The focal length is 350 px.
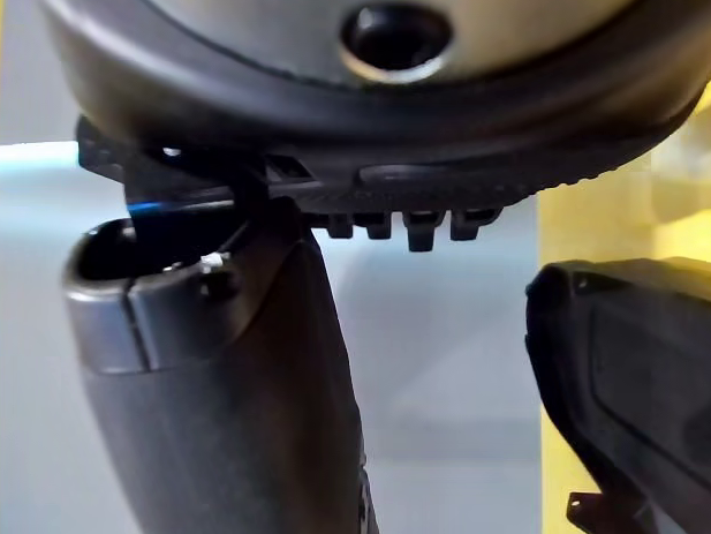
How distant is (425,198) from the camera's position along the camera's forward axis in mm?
73

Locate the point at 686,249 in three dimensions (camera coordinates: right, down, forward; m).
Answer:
(0.107, -0.006, 0.110)

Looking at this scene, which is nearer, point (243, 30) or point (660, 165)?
point (243, 30)

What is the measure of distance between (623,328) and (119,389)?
10.8 cm

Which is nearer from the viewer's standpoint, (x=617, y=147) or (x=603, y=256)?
(x=617, y=147)

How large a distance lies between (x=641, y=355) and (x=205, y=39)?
110 mm

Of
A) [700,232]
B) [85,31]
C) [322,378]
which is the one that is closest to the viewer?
[85,31]

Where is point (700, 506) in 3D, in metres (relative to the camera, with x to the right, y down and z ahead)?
(0.080, 0.056, 0.076)

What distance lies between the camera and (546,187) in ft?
0.263

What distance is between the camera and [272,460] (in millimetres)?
57

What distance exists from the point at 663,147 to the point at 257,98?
0.140 metres

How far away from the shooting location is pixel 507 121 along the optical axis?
0.055m

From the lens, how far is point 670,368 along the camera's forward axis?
0.247ft

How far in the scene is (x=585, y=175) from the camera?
0.071 m

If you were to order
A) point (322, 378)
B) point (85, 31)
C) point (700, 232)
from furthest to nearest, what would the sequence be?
point (700, 232) > point (322, 378) > point (85, 31)

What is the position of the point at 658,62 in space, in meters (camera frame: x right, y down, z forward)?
(0.042, -0.028, 0.046)

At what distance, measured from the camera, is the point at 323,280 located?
2.56 inches

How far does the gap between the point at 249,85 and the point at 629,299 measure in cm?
9.6

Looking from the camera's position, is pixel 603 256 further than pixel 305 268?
Yes

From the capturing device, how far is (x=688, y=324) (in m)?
0.069

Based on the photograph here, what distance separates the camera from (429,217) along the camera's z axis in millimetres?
94

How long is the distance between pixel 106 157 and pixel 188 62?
0.025 metres

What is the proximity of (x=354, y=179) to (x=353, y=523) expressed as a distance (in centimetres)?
7.7
